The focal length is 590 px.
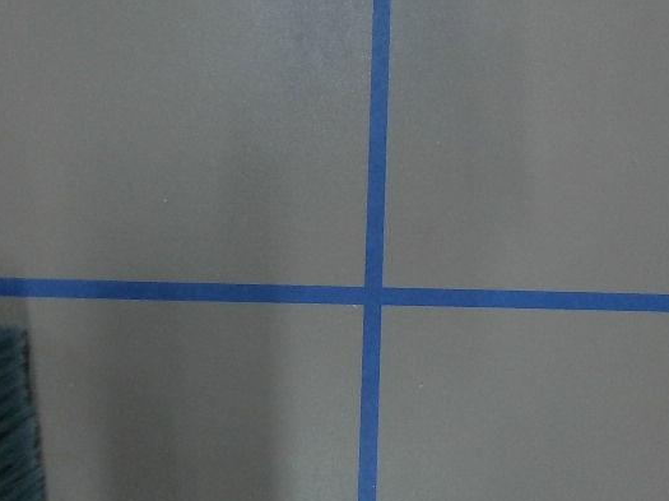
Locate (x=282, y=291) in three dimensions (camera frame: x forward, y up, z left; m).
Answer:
(0.327, -0.022, 0.029)

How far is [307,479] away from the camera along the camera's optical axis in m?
0.32

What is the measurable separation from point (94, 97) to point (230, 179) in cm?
8.7

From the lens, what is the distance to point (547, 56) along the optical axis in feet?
1.08

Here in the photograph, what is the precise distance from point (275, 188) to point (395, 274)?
0.08 m

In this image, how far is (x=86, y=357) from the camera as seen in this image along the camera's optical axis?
12.90 inches

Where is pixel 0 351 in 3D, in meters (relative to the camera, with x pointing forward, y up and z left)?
(0.324, -0.054, 0.178)

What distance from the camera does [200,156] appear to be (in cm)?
33.0

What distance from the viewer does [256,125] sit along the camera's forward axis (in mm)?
330

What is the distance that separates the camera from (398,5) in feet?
1.09

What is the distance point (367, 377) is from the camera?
32.5cm

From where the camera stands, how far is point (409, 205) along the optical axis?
1.073 feet

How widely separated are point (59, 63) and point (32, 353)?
161 mm

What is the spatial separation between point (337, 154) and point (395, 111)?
41 millimetres

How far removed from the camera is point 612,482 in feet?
1.05

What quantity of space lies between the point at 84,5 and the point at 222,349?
207mm

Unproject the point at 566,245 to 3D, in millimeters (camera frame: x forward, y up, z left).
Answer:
(325, 3, -130)

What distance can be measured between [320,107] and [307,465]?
197 millimetres
